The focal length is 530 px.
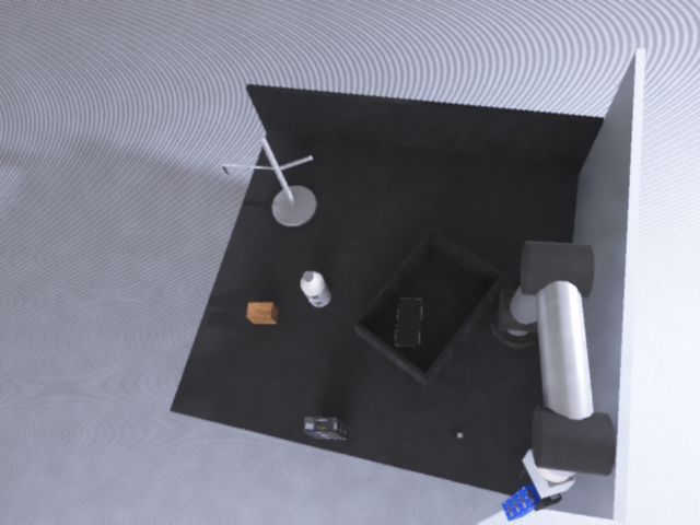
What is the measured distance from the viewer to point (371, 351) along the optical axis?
1.597m

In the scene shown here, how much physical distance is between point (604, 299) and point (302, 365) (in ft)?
2.824

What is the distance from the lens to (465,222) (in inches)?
67.79

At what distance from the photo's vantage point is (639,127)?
1215 millimetres

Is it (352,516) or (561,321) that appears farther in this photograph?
(352,516)

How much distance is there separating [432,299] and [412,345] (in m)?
0.159

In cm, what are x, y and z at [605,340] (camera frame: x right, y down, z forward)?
(55.7, 17.0, 115.2)

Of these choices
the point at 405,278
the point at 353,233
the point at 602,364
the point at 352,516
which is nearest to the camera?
the point at 602,364

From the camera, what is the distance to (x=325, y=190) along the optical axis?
6.052 feet

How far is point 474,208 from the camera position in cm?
173.8

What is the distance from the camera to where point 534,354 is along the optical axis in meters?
1.526

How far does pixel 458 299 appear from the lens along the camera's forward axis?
63.78 inches

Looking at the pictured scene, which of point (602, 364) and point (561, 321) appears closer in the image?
point (561, 321)

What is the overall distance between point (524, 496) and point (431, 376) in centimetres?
39.6

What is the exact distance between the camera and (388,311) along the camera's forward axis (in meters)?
1.636

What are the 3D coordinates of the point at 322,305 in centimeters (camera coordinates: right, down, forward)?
(-8.8, 13.6, 166.9)

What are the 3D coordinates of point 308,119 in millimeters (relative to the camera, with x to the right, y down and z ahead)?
(-144, -503, 1861)

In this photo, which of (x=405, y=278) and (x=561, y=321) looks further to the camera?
(x=405, y=278)

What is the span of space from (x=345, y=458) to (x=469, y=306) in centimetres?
107.7

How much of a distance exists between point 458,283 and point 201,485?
5.022 ft

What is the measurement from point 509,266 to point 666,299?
3.941ft

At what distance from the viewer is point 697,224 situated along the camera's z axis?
2.499 m

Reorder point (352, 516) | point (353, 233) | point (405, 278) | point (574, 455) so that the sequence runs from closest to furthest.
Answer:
point (574, 455) → point (405, 278) → point (353, 233) → point (352, 516)
